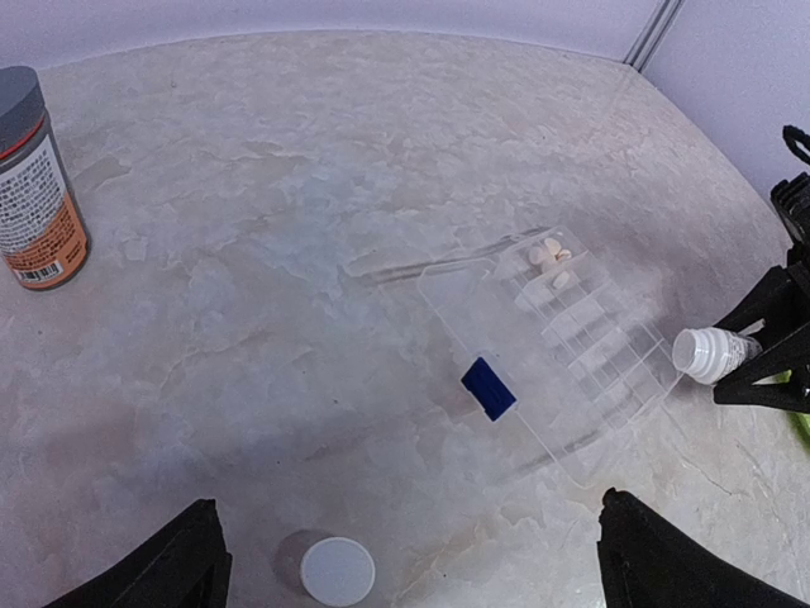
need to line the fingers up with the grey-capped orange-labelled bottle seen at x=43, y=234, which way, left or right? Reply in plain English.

In the photo, the grey-capped orange-labelled bottle seen at x=43, y=234 is found to the left of the gripper.

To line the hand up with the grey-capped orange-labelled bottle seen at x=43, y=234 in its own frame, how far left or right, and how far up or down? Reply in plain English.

The in-plane displacement from the gripper axis to the grey-capped orange-labelled bottle seen at x=43, y=234 amounts to 171 mm to the left and 46 mm up.

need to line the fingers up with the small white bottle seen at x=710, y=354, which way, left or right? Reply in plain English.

In the photo, the small white bottle seen at x=710, y=354 is found to the right of the gripper.

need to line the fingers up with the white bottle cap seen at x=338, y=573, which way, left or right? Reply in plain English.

In the photo, the white bottle cap seen at x=338, y=573 is found to the left of the gripper.

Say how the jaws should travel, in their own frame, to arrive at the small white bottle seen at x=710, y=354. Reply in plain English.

Measured from the fingertips in the end effector's frame, the small white bottle seen at x=710, y=354 lies 172 mm to the right, 31 mm down and 115 mm forward.

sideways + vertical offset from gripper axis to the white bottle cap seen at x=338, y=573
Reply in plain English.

The alignment correction needed for the white bottle cap seen at x=338, y=573 in the gripper's frame is 29 mm to the left and 79 mm down.

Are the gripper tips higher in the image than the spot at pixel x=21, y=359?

No.

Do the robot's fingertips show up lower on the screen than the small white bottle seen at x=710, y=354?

Yes.

